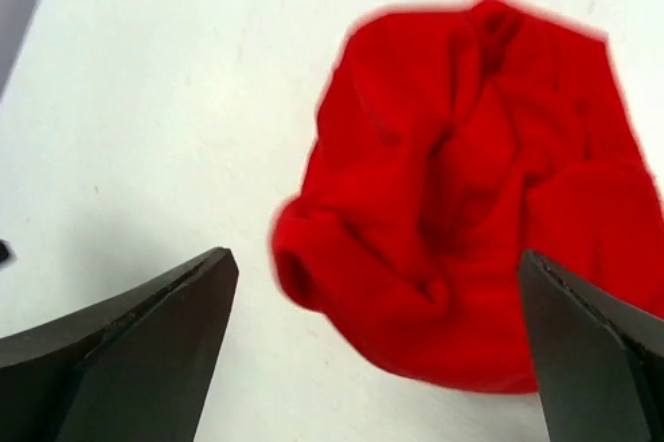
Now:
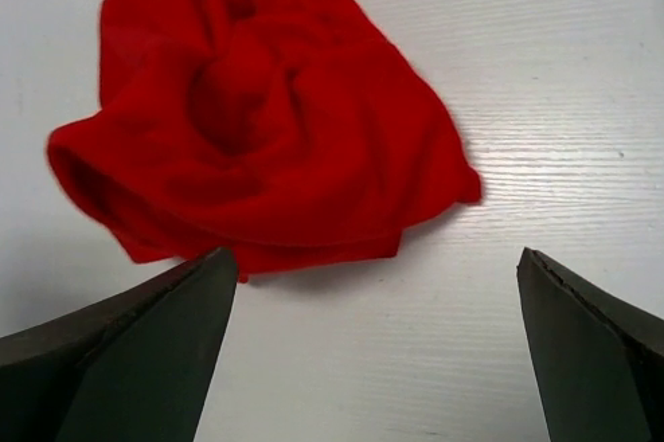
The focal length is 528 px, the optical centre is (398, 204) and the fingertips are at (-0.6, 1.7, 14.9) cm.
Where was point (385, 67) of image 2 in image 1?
[632, 206]
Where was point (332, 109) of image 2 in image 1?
[561, 241]
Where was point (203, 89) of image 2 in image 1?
[434, 169]
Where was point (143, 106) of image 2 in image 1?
[375, 201]
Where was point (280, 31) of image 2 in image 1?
[528, 106]
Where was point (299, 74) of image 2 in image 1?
[538, 185]
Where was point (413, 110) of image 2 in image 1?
[647, 265]
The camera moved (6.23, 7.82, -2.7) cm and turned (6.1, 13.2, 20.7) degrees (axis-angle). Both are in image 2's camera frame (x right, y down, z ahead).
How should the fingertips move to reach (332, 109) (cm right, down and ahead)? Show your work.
Match in image 1: (561, 241)
Lens distortion: small
Without the rotation = (561, 241) rotated by (-6.1, -13.2, -20.7) degrees = (450, 257)
Disparity in y = 257 - 109 = 148 px
Pixels from centre = 257 - 204 = 53 px
Depth = (focal length * move down - pixels from centre * move ahead) / disparity = (528 * 7.82 - 53 * (-2.7)) / 148 = (4128.96 - (-143.1)) / 148 = 4272.06 / 148 = 28.9 cm
Right of the camera = (x - centre x) * depth / focal length = (332 - 398) * 28.9 / 528 = -3.6 cm
Down from the camera = (y - centre y) * depth / focal length = (109 - 204) * 28.9 / 528 = -5.2 cm
From the fingertips = (right, down, depth) - fingertips = (-3.6, -5.2, 28.9) - (-0.6, 1.7, 14.9) = (-3.0, -6.9, 14.0) cm
Would the fingertips close on that exact spot? no
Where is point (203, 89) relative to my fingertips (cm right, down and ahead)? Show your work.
Match in image 1: (434, 169)
Lens distortion: small
Without the rotation = (434, 169) rotated by (-6.1, -13.2, -20.7) degrees = (309, 236)
Disparity in y = 236 - 89 = 147 px
Pixels from centre = 236 - 204 = 32 px
Depth = (focal length * move down - pixels from centre * move ahead) / disparity = (528 * 7.82 - 32 * (-2.7)) / 147 = (4128.96 - (-86.4)) / 147 = 4215.36 / 147 = 28.7 cm
Right of the camera = (x - centre x) * depth / focal length = (203 - 398) * 28.7 / 528 = -10.6 cm
Down from the camera = (y - centre y) * depth / focal length = (89 - 204) * 28.7 / 528 = -6.3 cm
From the fingertips = (right, down, depth) - fingertips = (-10.6, -6.3, 28.7) - (-0.6, 1.7, 14.9) = (-10.0, -8.0, 13.8) cm
Would the fingertips close on that exact spot? no
